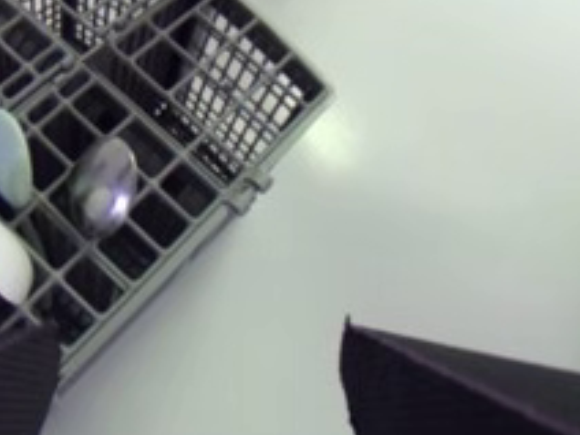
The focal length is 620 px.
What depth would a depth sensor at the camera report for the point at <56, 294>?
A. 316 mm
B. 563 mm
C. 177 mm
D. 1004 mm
C. 177 mm
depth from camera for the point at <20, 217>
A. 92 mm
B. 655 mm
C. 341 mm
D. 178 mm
D. 178 mm
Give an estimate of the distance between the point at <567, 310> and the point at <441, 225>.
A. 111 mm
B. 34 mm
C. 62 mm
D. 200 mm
A. 111 mm
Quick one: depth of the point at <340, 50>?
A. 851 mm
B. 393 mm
B. 393 mm
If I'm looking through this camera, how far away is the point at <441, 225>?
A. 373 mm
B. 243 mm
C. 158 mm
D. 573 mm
A. 373 mm
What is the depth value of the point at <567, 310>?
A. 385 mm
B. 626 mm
A. 385 mm
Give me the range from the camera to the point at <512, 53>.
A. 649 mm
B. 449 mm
B. 449 mm
